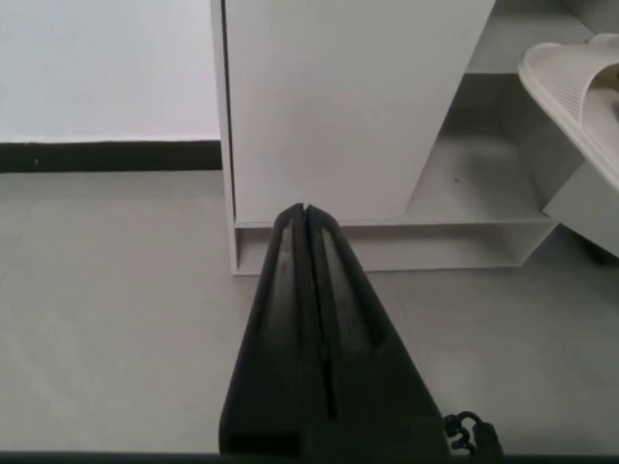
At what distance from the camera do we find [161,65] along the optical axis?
0.722 meters

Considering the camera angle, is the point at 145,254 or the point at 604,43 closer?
the point at 604,43

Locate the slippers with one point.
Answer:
[606, 110]

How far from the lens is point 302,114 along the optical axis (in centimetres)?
50.9

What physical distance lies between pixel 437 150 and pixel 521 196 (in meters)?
0.165

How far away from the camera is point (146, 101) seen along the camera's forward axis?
767 mm

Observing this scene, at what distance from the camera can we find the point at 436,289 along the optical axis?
2.693ft

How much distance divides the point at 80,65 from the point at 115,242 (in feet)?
1.063

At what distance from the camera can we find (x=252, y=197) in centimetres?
60.6

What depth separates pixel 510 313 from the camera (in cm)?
81.1

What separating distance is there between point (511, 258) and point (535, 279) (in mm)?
60

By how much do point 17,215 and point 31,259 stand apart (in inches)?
4.52

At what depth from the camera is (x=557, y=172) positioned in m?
0.733

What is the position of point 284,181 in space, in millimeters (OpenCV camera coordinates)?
(-38, -72, 589)

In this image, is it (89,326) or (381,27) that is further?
(89,326)

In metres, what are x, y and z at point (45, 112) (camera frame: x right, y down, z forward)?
(-0.505, -0.229, 0.753)

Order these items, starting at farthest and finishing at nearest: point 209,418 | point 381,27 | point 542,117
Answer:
point 542,117 → point 209,418 → point 381,27

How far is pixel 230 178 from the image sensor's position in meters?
0.565
